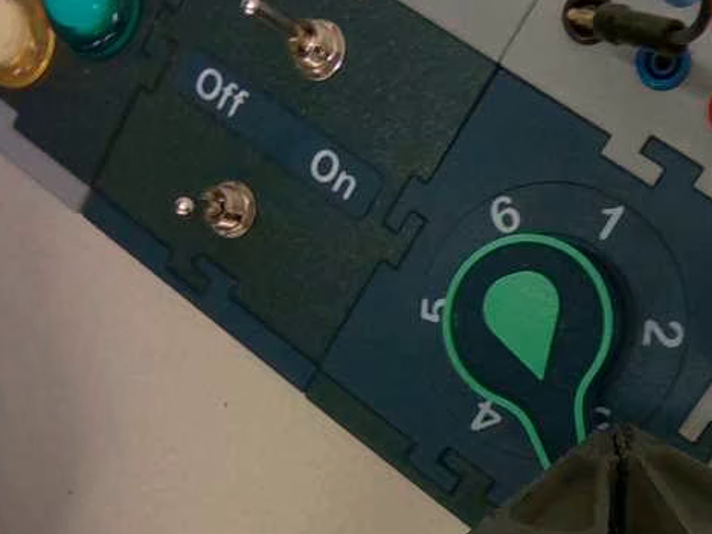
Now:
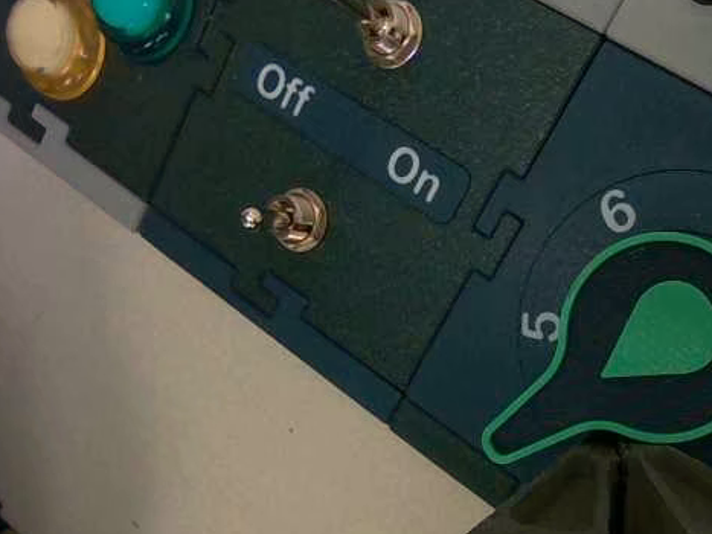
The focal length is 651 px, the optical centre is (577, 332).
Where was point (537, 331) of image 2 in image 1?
[434, 315]
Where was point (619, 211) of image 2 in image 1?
[506, 214]
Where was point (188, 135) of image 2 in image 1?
[131, 127]
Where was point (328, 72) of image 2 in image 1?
[261, 79]
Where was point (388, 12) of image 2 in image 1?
[313, 32]
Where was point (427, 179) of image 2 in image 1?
[345, 179]
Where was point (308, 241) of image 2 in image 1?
[238, 229]
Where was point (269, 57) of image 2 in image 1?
[208, 62]
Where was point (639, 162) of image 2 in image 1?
[524, 174]
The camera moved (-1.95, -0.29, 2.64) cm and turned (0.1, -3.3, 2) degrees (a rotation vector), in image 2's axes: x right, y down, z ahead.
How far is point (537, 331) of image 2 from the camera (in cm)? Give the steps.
Same point in image 1: (434, 315)
Lens distortion: small
Without the rotation = (434, 315) rotated by (-0.1, 3.3, -2) degrees = (472, 321)
Shift in x = 472 - 537 = -65 px
Pixels from centre = 472 - 577 = -105 px
Depth = (focal length * move right - pixels from centre * move ahead) / shift = (651 * (-1.95) - (-105) * 2.64) / (-65) = (-1269.45 - (-277.2)) / (-65) = -992.25 / (-65) = 15.3 cm
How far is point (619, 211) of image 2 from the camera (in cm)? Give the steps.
Same point in image 1: (506, 214)
Lens distortion: small
Without the rotation = (506, 214) rotated by (-0.1, 3.3, -2) degrees = (540, 218)
Shift in x = 540 - 619 = -79 px
Pixels from centre = 540 - 577 = -37 px
Depth = (focal length * move right - pixels from centre * move ahead) / shift = (651 * (-1.95) - (-37) * 2.64) / (-79) = (-1269.45 - (-97.68)) / (-79) = -1171.77 / (-79) = 14.8 cm
